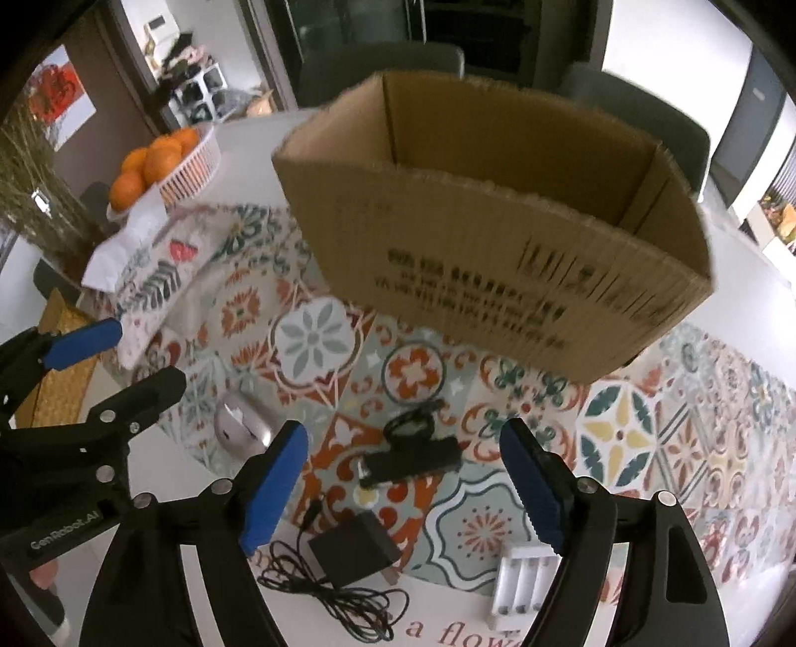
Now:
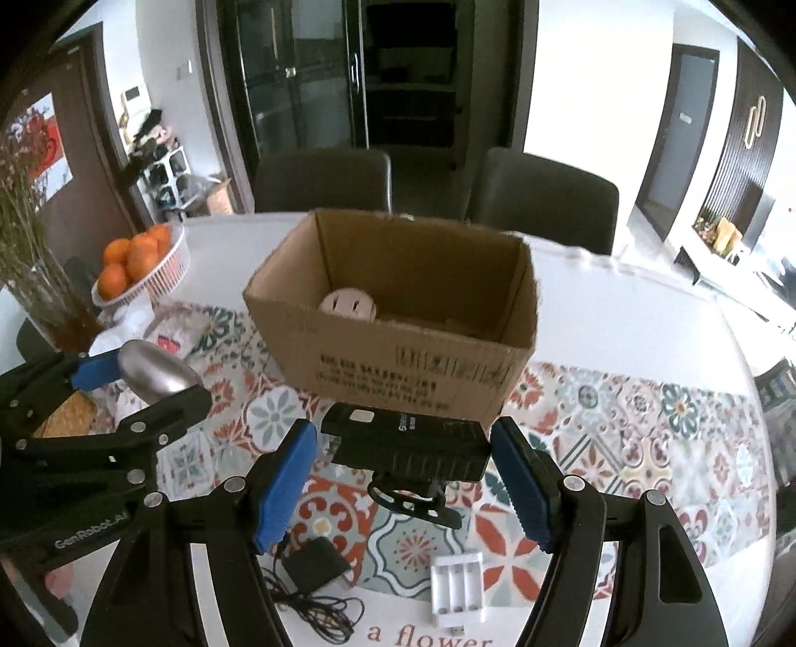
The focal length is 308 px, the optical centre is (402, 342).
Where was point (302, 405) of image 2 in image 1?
[350, 323]
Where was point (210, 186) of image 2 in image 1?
[250, 99]
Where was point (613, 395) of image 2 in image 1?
[712, 362]
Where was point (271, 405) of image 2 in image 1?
[309, 323]
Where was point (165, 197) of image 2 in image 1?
[201, 114]
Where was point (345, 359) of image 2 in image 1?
[428, 258]
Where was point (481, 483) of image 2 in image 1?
[576, 450]
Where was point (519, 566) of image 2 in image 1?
hidden
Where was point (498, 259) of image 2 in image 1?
[623, 162]
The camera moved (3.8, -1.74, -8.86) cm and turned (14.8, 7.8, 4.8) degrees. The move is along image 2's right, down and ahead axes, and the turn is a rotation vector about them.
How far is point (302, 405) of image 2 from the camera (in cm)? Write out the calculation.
Match in image 1: (350, 323)
Lens distortion: small
With the camera's turn undone = (350, 323) rotated by (-14.8, -7.8, -4.8) degrees = (306, 411)
Shift in y = 411 - 405 = 6 px, too small to triangulate
Depth ≈ 33.8 cm
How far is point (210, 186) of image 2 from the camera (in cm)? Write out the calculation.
Match in image 1: (250, 99)
Lens distortion: too large to triangulate
Depth ≈ 133.3 cm
